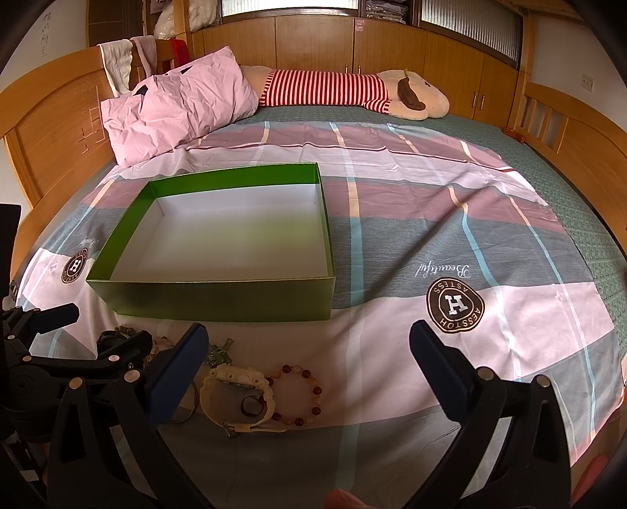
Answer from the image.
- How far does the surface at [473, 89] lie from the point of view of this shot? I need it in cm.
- approx. 90.1 cm
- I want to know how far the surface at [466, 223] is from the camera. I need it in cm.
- approx. 35.3 cm
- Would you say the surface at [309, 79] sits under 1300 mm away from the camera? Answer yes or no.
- yes
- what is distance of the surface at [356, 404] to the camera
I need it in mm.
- approx. 186 mm
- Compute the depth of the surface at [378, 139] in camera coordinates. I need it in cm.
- approx. 59.6 cm
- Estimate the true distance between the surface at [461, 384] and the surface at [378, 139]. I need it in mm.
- approx. 662 mm
